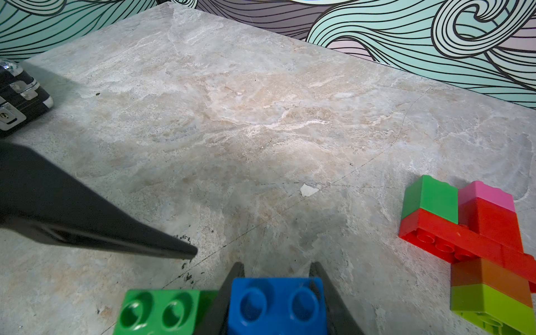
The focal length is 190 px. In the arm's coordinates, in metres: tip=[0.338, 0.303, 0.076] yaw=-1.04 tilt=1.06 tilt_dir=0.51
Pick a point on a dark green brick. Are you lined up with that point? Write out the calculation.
Dark green brick: at (162, 312)
Where the gripper would land if lowered straight down: (269, 284)
Error right in the picture ≈ -0.045 m
Error up in the picture ≈ -0.014 m
Picture right, in the arm's axes = (cos(yaw), sin(yaw)) = (cos(-1.04), sin(-1.04)) = (0.506, -0.862)
Picture up, in the arm's axes = (-sin(yaw), cos(yaw)) = (0.862, 0.506)
Move = error right × picture right + error up × picture up = -0.045 × (0.506, -0.862) + (-0.014) × (0.862, 0.506) = (-0.035, 0.032) m
Goal = tip + move = (0.338, 0.303) + (-0.035, 0.032) = (0.303, 0.335) m
Length of the move = √((-0.035)² + 0.032²) = 0.047 m
Lined up (within 0.02 m)? 0.047 ≥ 0.02, so no
